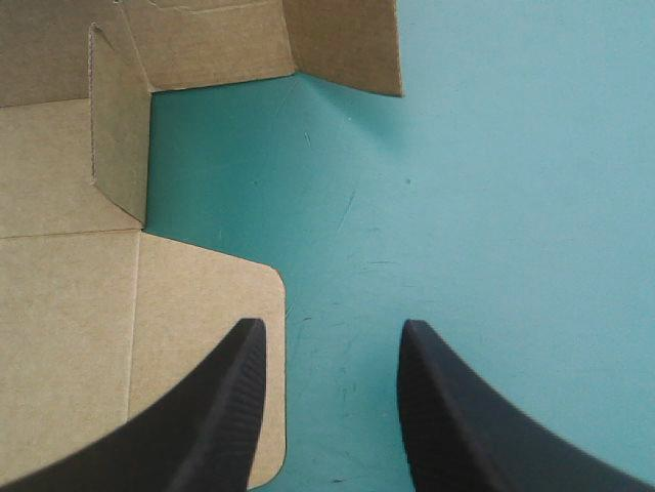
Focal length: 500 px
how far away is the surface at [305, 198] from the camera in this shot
0.326 metres
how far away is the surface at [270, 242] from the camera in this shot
0.320 metres
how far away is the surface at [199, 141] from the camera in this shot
0.346 metres
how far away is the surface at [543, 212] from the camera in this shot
0.304 metres
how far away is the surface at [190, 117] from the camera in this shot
0.353 metres
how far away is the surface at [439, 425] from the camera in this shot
0.086 metres
